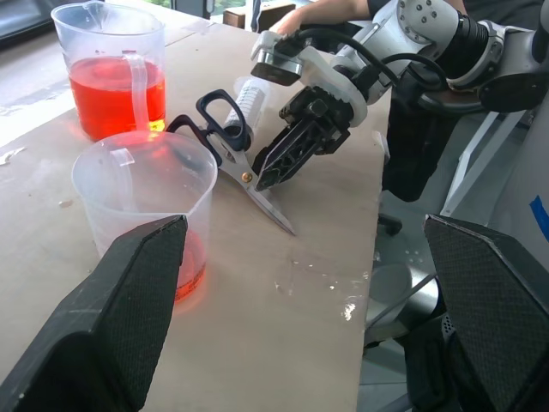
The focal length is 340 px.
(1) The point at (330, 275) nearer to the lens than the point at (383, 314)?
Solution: yep
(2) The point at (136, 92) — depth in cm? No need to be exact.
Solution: 30 cm
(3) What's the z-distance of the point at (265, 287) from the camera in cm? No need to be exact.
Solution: 26 cm
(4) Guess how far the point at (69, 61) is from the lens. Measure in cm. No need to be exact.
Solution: 30 cm
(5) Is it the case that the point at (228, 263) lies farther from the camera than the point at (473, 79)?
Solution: nope
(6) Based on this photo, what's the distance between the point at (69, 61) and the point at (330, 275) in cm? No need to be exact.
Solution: 30 cm
